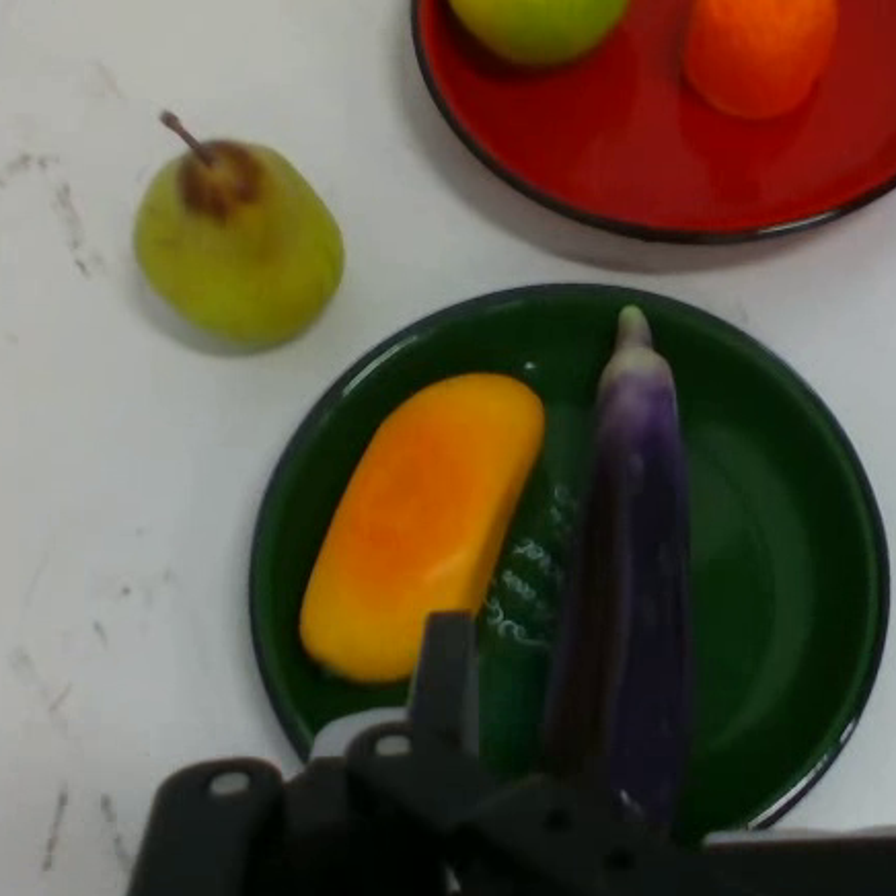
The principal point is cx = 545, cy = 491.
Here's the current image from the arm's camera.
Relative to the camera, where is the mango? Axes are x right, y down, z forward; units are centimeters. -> (-4.2, 1.2, 42.0)
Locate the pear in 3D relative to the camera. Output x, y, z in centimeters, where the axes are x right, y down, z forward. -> (-10.9, -9.0, 44.3)
